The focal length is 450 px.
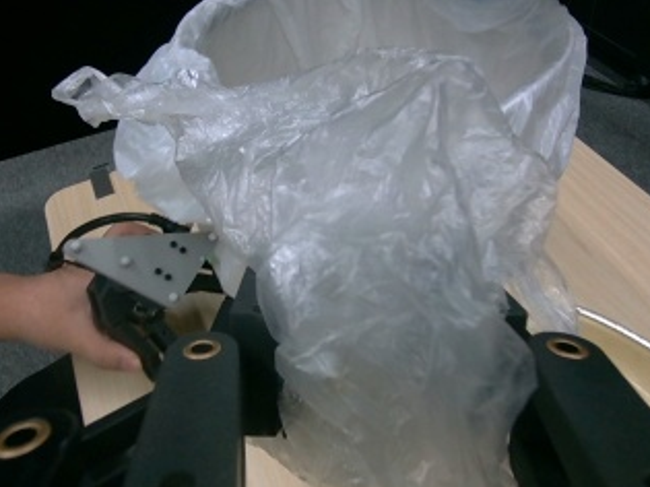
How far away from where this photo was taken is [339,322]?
0.066 m

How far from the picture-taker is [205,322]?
407 mm

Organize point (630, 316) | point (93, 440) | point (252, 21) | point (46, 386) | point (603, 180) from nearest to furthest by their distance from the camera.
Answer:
point (93, 440) → point (252, 21) → point (630, 316) → point (46, 386) → point (603, 180)

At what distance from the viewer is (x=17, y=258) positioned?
121.3 centimetres

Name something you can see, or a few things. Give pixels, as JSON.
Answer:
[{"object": "crumpled clear plastic bag", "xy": [376, 267]}]

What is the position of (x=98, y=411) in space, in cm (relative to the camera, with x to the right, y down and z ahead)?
(-18.7, 13.8, 36.3)

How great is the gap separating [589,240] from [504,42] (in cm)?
27.1

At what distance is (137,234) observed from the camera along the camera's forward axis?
0.294m

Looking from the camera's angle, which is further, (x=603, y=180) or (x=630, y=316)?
(x=603, y=180)

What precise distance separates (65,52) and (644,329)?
48.21 inches

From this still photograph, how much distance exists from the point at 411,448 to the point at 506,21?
0.279 m

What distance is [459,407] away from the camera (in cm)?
6.4

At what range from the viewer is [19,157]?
1.432 m

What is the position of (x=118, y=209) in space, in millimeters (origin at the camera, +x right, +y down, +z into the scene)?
(-226, -37, 487)

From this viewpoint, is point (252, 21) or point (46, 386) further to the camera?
point (46, 386)

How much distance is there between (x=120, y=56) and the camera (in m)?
1.092

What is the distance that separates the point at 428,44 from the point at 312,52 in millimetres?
87

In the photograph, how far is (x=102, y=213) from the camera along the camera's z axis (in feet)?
1.595
